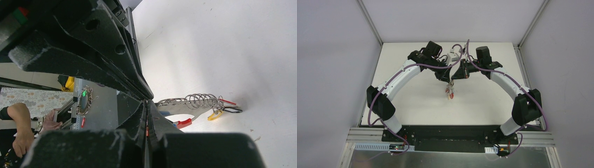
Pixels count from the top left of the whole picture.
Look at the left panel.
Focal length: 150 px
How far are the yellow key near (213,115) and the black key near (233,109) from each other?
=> The yellow key near (213,115) and the black key near (233,109) are 4.1 cm apart.
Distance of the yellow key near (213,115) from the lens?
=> Looking through the camera, the yellow key near (213,115) is about 32.2 cm away.
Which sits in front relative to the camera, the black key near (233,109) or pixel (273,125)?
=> Depth-wise, of the black key near (233,109) and pixel (273,125), the nearer is pixel (273,125).
